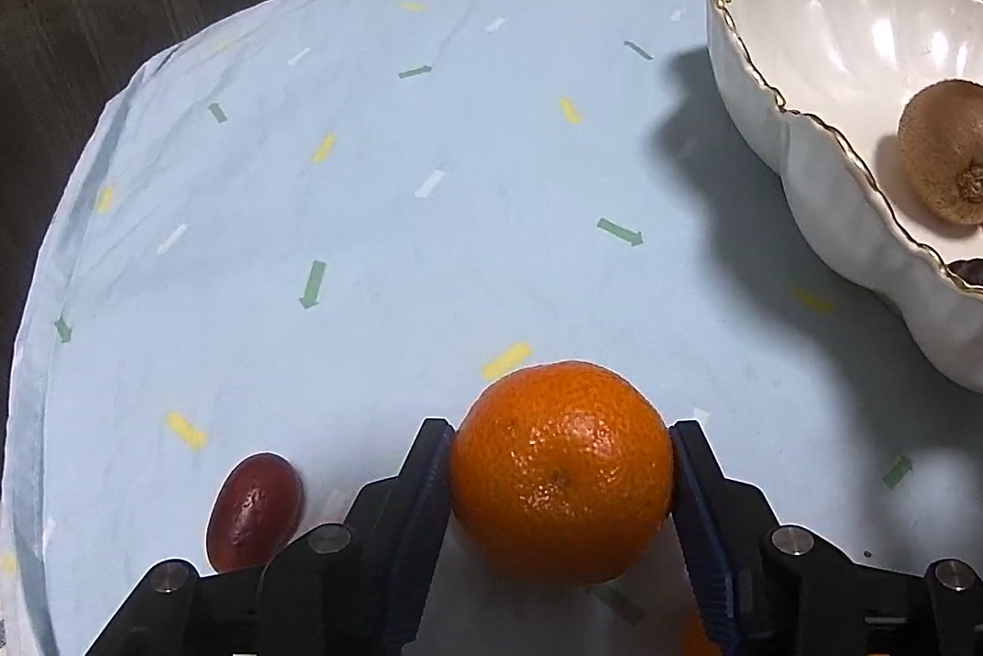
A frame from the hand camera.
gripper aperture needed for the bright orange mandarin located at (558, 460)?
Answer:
~43 mm
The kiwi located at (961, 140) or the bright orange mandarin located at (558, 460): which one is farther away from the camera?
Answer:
the kiwi
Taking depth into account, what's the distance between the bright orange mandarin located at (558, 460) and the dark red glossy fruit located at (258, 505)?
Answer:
~72 mm
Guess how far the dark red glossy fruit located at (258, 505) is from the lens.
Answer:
~109 mm
